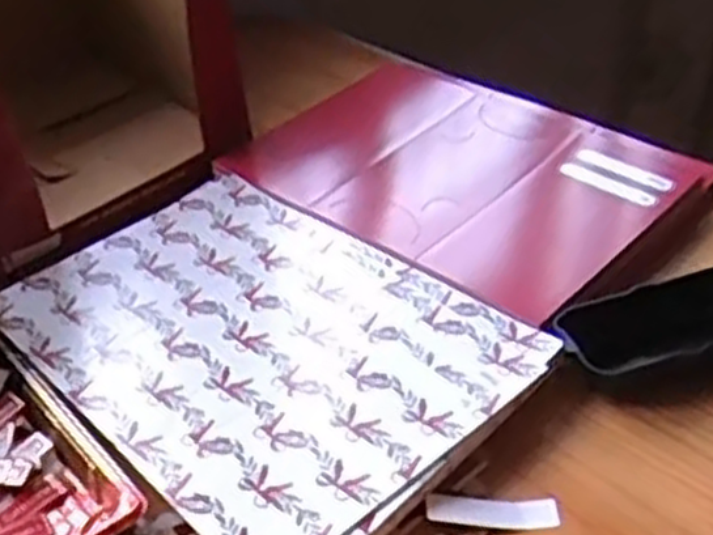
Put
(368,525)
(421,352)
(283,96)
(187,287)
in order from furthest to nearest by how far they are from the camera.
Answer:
(283,96) > (187,287) > (421,352) > (368,525)

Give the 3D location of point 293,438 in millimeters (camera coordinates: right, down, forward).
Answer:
(-28, 79, 461)

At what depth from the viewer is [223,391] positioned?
48.7 cm

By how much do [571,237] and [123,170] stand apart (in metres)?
0.301

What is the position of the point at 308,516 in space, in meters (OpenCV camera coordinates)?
(-0.020, 0.105, 0.425)

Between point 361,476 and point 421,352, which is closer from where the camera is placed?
point 361,476

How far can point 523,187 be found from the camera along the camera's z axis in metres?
0.612

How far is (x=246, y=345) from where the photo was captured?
0.515 m

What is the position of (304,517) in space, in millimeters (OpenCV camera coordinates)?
(-22, 106, 425)

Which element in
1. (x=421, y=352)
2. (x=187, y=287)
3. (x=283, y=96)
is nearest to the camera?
(x=421, y=352)

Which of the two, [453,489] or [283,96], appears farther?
[283,96]

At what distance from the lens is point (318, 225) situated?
58.7 centimetres

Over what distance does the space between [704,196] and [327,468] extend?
0.310 m

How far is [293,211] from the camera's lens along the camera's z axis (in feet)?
1.980

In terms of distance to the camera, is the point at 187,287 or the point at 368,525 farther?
the point at 187,287

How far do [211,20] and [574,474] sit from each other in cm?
35.3

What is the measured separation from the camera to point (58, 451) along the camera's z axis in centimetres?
49.2

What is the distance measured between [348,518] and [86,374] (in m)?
0.164

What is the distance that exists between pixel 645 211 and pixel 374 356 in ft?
0.652

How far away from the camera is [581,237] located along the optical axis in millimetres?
602

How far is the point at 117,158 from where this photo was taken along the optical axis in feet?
2.283

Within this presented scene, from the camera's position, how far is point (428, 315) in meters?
0.522

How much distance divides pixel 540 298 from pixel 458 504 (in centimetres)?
20.8
